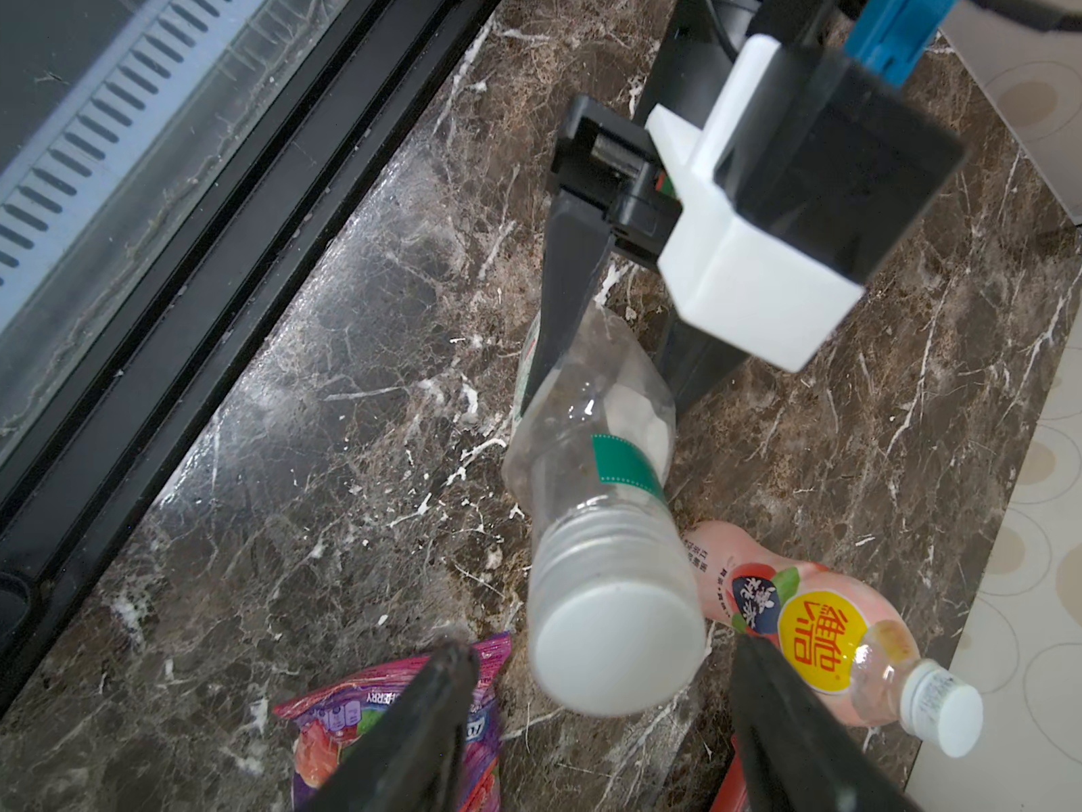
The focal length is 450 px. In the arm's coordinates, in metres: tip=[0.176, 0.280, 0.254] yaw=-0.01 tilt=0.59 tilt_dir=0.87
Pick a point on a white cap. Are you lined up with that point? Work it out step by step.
White cap: pixel (618, 653)
Spot straight below the gripper: (606, 660)
Offset right in the picture ≈ 0.003 m
Offset up in the picture ≈ 0.001 m
Picture right, in the arm's axes = (cos(yaw), sin(yaw)) = (cos(-0.01), sin(-0.01)) = (1.000, -0.010)
Picture up, in the arm's axes = (-sin(yaw), cos(yaw)) = (0.010, 1.000)
Move = offset right * picture right + offset up * picture up = 0.003 * (1.000, -0.010) + 0.001 * (0.010, 1.000) = (0.003, 0.001) m
Goal = tip + move = (0.176, 0.280) + (0.003, 0.001) = (0.179, 0.281) m
Length of the move = sqrt(0.003^2 + 0.001^2) = 0.003 m
Lined up (within 0.02 m)? 0.003 < 0.02, so yes
